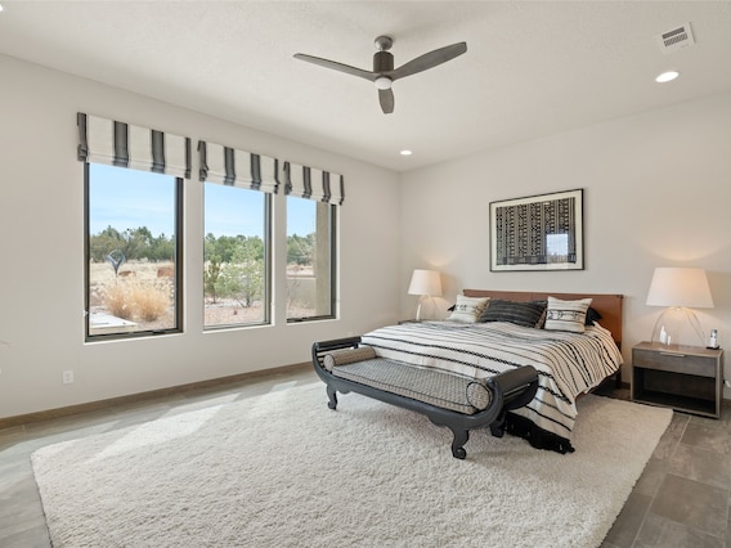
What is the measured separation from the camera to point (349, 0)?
2.50m

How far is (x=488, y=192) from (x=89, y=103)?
4521 mm

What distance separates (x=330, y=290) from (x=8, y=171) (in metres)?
3.52

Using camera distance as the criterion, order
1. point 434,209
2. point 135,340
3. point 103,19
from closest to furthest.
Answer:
point 103,19, point 135,340, point 434,209

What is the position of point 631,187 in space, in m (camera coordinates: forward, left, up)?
(4.14, -2.86, 0.93)

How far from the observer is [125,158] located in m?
3.86

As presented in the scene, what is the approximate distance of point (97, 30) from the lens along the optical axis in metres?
2.94

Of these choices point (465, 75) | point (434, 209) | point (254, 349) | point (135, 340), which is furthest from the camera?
point (434, 209)

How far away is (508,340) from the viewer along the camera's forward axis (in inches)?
137

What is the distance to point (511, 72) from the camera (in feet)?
10.8

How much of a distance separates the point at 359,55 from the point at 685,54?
2.52m

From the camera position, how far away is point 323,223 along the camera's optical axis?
5.66 m

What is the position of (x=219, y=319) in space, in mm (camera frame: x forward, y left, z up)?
(4646, 1666, -525)

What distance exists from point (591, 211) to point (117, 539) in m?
4.92

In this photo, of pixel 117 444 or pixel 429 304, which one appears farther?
pixel 429 304

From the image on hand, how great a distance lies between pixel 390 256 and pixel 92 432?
14.4ft

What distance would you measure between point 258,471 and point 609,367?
322 centimetres

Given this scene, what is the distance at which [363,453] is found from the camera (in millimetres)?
2708

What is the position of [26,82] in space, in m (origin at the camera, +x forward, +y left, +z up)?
(3.41, 2.78, 1.57)

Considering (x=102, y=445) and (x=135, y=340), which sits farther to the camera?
(x=135, y=340)

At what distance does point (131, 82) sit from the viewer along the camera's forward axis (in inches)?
146

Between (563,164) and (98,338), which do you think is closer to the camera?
(98,338)

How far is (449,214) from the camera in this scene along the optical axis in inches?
231
